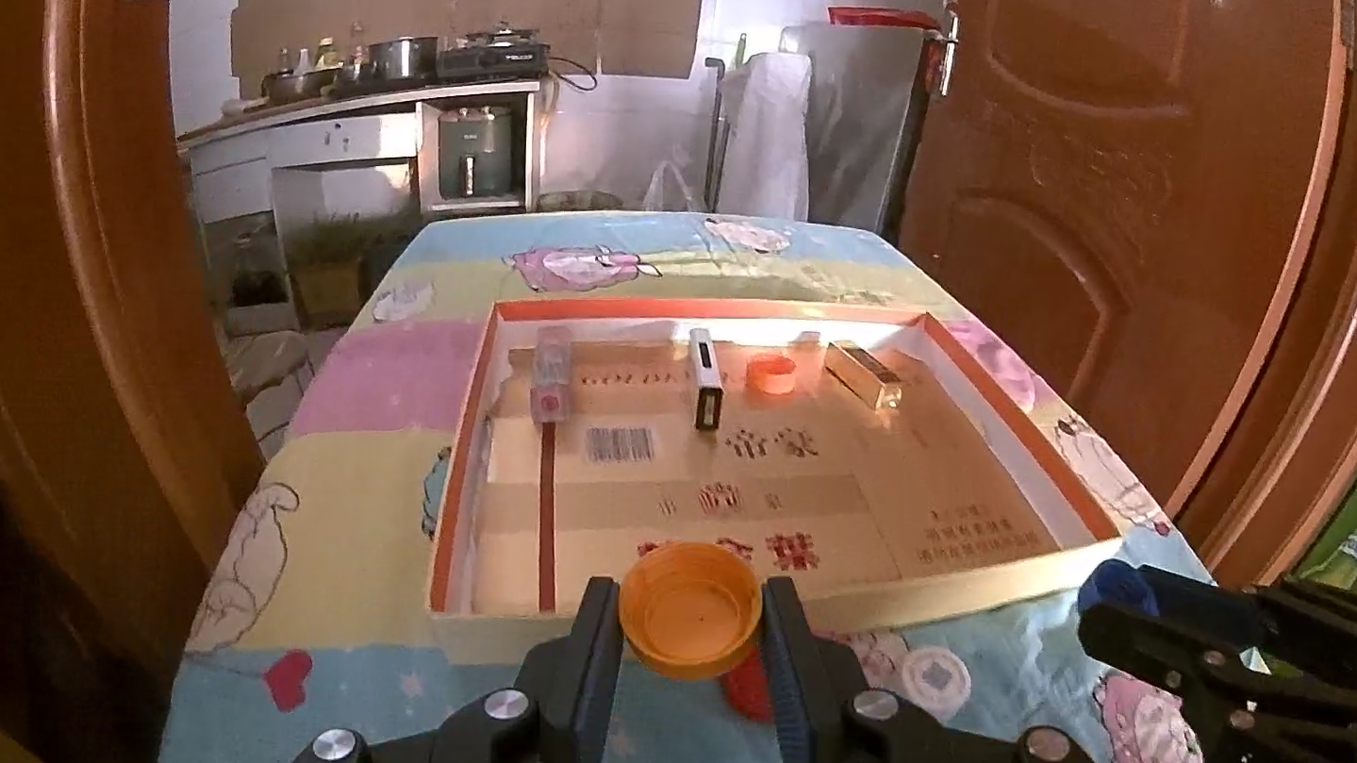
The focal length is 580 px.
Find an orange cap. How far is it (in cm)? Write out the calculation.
Pixel: (691, 601)
Edges: (689, 542), (689, 679)
Size in the image = 679 - 542 = 137 px
Real size ≈ 2.9 cm
Distance = focal length · real size / size in the image = 580 · 2.9 / 137 = 12.3 cm
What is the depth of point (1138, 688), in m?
0.188
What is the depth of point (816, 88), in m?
1.671
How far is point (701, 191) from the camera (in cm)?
199.9
